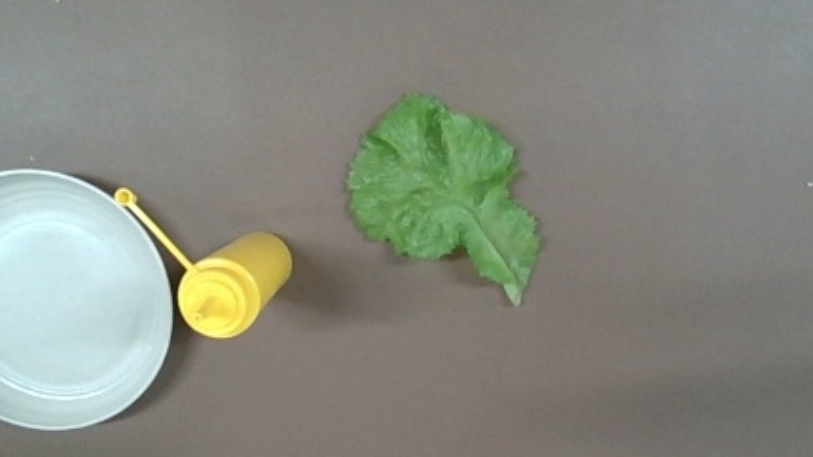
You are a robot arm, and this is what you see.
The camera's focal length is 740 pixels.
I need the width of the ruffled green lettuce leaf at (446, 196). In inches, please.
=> roughly 5.7 inches
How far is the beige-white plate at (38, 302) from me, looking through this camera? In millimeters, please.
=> 559 millimeters or so.
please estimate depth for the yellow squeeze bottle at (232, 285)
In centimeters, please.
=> The camera is 40.9 centimeters from the yellow squeeze bottle at (232, 285).
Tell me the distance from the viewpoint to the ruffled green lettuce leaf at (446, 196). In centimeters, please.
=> Somewhere near 53.5 centimeters.
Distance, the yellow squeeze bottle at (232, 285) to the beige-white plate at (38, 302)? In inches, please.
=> About 9.3 inches apart.
